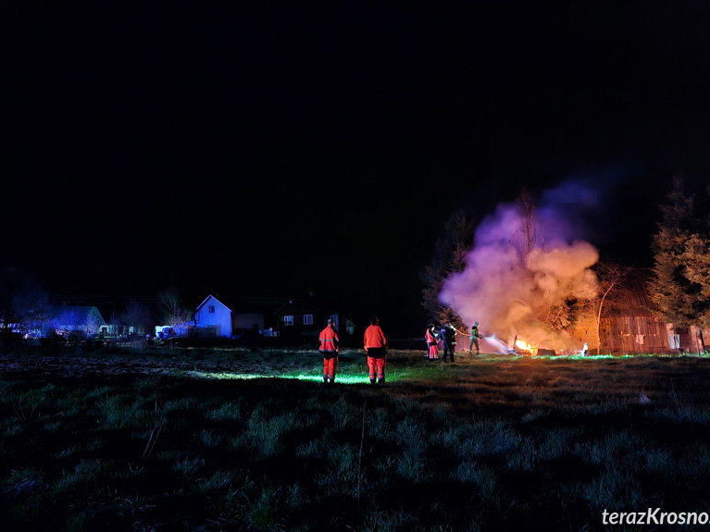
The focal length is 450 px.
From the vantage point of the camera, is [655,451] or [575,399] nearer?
[655,451]

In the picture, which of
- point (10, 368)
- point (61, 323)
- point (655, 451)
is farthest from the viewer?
point (61, 323)

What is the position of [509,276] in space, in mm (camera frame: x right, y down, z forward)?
(9282, 618, 27215)

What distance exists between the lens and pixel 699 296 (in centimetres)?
2317

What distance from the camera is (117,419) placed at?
252 inches

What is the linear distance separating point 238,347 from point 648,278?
28.1m

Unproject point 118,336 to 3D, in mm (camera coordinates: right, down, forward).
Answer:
(-24056, 7176, 44556)

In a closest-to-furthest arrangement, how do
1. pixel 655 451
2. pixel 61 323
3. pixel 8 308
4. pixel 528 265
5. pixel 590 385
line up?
pixel 655 451, pixel 590 385, pixel 528 265, pixel 8 308, pixel 61 323

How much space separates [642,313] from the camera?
2699cm

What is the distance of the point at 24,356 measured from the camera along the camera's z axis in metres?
21.6

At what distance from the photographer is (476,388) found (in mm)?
9920

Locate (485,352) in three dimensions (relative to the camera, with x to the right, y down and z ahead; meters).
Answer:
(8.56, 5.66, 29.66)

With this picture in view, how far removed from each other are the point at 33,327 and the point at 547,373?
2110 inches

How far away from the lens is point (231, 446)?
17.2ft

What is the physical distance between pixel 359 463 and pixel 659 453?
2.96 meters

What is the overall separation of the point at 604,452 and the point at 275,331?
52752 millimetres

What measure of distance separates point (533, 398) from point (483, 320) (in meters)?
20.5

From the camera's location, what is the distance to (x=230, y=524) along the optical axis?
137 inches

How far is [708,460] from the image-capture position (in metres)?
4.29

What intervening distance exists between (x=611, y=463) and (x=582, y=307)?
2479cm

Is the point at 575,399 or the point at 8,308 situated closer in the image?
the point at 575,399

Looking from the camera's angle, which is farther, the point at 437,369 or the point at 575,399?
the point at 437,369

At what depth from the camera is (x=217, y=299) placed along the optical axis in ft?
191
